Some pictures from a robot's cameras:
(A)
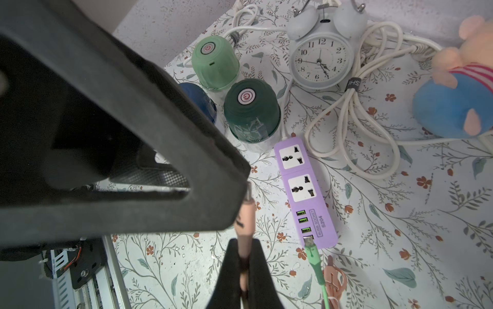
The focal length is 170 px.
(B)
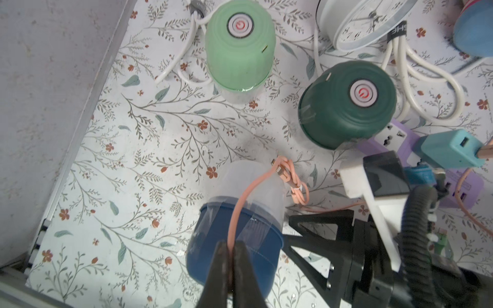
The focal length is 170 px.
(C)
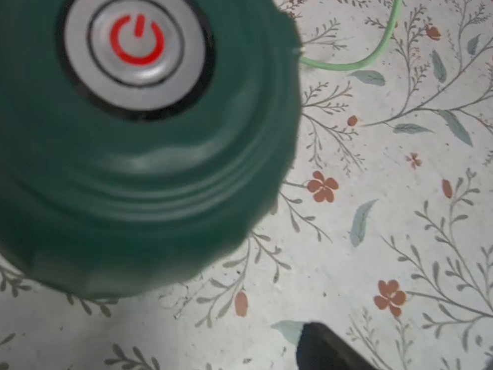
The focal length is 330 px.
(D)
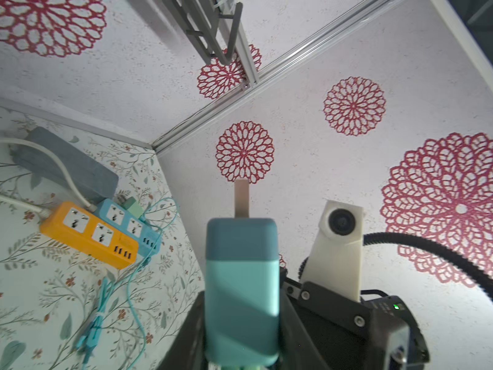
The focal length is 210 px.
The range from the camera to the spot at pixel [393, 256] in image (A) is 230 mm.
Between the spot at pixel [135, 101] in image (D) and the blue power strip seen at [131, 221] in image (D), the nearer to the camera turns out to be the blue power strip seen at [131, 221] in image (D).
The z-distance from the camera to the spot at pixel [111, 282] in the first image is 322 mm.
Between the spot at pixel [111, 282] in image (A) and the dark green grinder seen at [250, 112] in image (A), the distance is 388 mm.
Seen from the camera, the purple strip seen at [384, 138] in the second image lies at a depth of 235 mm.
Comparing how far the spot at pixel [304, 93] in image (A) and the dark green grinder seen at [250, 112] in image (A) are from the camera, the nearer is the dark green grinder seen at [250, 112] in image (A).
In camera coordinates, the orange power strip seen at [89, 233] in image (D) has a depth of 352 mm.
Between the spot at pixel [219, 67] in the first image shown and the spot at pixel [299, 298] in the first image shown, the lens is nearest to the spot at pixel [299, 298] in the first image shown.
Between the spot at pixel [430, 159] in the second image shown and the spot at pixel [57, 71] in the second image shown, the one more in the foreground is the spot at pixel [430, 159] in the second image shown.
